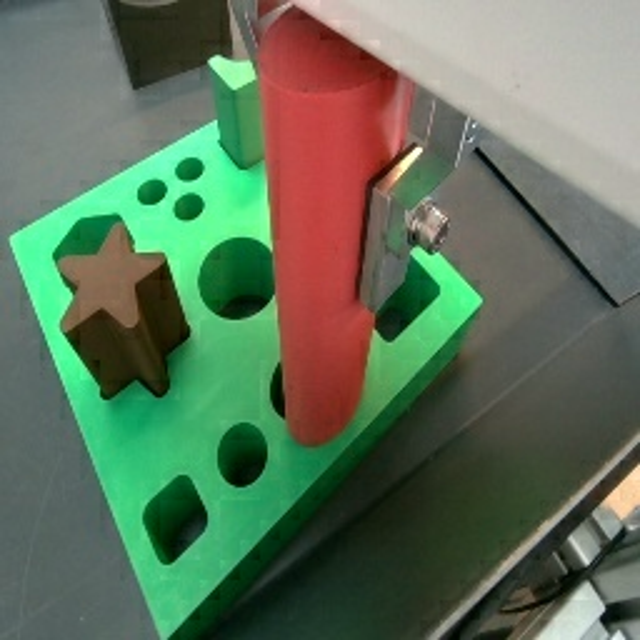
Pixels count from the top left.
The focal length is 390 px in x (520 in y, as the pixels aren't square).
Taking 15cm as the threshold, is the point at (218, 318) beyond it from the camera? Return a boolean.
True
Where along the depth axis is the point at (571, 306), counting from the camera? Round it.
32cm.
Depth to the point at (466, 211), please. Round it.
36cm.
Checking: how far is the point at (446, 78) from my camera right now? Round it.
7cm.
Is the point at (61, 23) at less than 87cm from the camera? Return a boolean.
True
